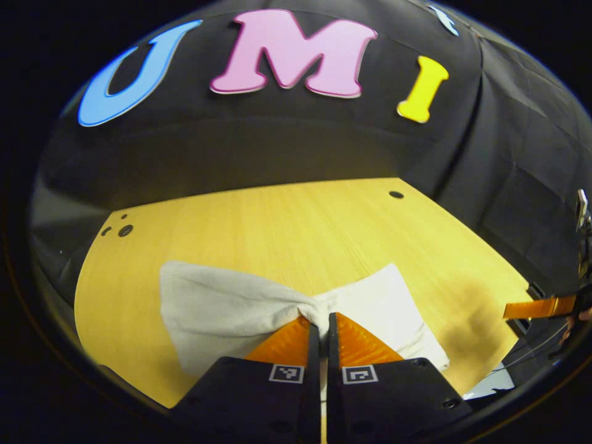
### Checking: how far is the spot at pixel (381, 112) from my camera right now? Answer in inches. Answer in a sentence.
In camera coordinates, the spot at pixel (381, 112) has a depth of 17.1 inches.

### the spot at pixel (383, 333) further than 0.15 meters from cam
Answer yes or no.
Yes.

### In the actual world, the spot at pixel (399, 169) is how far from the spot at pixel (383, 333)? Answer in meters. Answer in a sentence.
distance from the spot at pixel (399, 169) to the spot at pixel (383, 333) is roughly 0.653 meters

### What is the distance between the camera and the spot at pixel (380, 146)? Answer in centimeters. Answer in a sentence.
The estimated depth of the spot at pixel (380, 146) from the camera is 53.3 centimeters.

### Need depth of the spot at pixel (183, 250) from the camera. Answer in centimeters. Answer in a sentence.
From the viewpoint of this photo, the spot at pixel (183, 250) is 35.7 centimeters away.

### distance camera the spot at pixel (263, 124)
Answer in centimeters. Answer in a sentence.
The camera sees the spot at pixel (263, 124) at a depth of 39.7 centimeters.

